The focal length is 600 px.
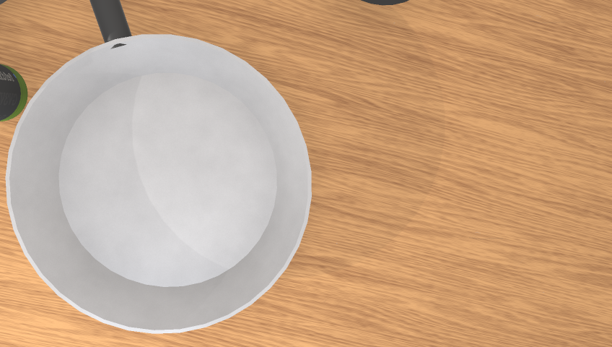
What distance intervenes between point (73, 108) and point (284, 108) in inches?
6.93

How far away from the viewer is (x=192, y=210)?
518mm

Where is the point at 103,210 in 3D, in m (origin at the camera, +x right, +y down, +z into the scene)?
(-0.174, 0.031, 0.512)

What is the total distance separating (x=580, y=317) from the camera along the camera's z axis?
0.561 metres

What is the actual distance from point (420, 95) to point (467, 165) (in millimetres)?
77

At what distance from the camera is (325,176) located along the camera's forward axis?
1.734 feet

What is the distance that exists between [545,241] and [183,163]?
0.337 m

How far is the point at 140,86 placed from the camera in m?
0.505

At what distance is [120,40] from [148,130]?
3.23 inches

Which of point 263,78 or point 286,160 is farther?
point 286,160

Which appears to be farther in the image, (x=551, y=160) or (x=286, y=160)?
(x=551, y=160)

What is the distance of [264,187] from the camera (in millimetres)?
521

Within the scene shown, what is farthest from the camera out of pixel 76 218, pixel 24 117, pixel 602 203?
pixel 602 203

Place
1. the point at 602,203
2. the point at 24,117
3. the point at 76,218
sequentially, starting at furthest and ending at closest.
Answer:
1. the point at 602,203
2. the point at 76,218
3. the point at 24,117

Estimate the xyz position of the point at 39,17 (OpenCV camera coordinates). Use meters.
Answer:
(-0.223, -0.130, 0.497)

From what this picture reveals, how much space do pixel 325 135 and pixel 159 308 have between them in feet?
0.672

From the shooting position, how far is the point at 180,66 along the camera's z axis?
1.627 ft

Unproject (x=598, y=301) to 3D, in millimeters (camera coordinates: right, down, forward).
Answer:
(275, 120, 560)

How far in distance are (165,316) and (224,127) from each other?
0.546 ft

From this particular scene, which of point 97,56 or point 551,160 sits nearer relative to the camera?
point 97,56

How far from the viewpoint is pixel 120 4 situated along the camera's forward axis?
0.462m

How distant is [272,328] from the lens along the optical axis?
0.538m

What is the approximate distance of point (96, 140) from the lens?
1.661ft
